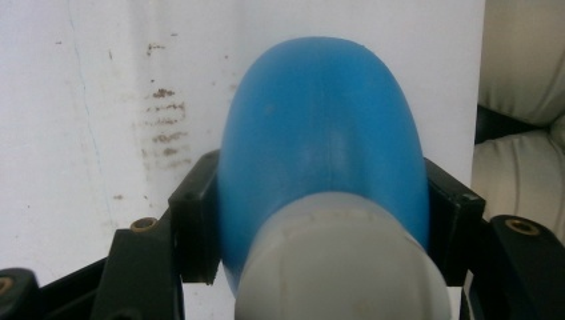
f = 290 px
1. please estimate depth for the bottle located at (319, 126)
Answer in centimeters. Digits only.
7.6
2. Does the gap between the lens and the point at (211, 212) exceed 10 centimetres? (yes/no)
No
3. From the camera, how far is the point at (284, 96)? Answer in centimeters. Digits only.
8.1
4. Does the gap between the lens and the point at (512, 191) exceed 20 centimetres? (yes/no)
Yes
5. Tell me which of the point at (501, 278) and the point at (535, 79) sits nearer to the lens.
point at (501, 278)
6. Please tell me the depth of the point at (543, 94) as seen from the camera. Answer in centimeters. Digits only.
37.0
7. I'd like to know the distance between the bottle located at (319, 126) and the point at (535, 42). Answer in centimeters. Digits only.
41.9
